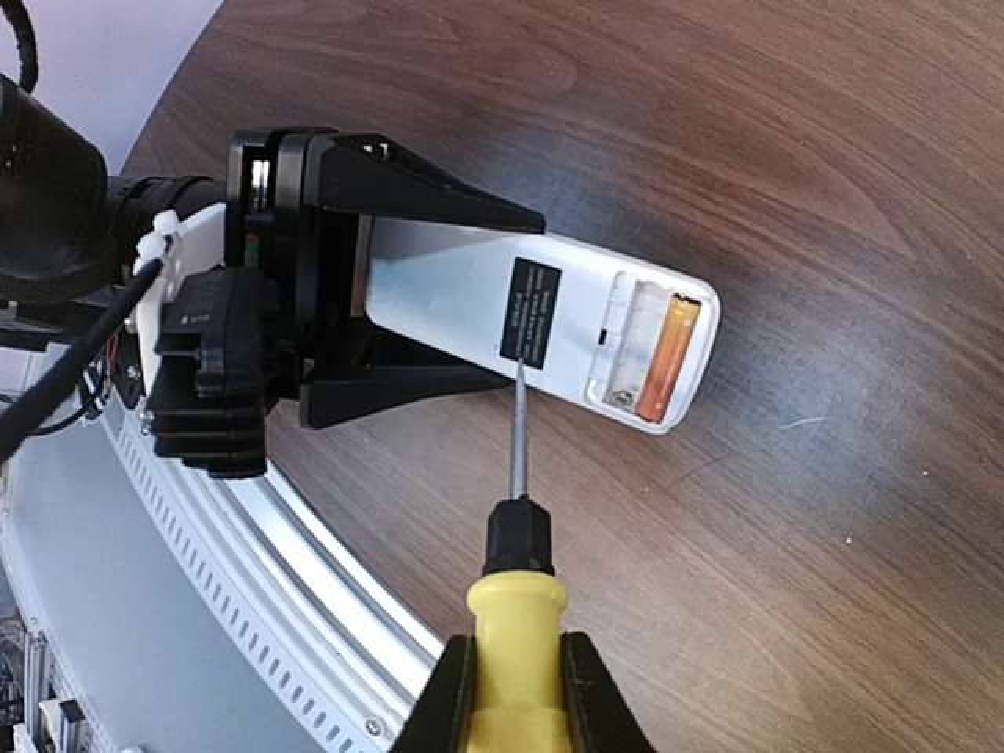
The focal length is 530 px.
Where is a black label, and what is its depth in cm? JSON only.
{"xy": [535, 281], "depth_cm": 17.4}
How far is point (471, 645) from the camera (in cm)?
8.3
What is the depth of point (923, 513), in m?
0.167
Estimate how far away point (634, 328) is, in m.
0.168
